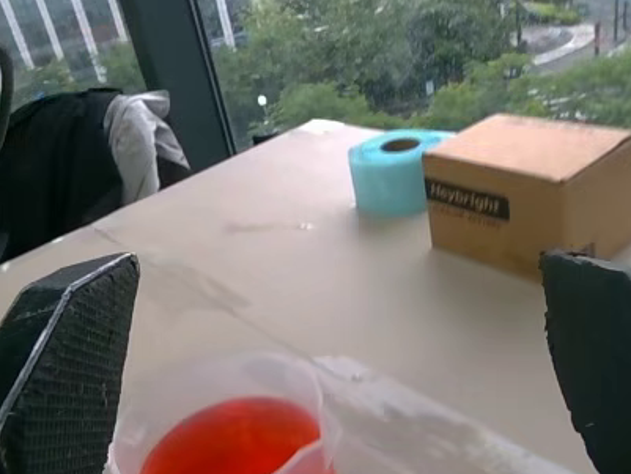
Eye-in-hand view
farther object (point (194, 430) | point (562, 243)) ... point (562, 243)
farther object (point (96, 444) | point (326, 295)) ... point (326, 295)
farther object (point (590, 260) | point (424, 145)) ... point (424, 145)
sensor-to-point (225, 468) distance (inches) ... 11.4
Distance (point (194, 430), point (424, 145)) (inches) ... 14.8
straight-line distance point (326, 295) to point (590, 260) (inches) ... 16.4
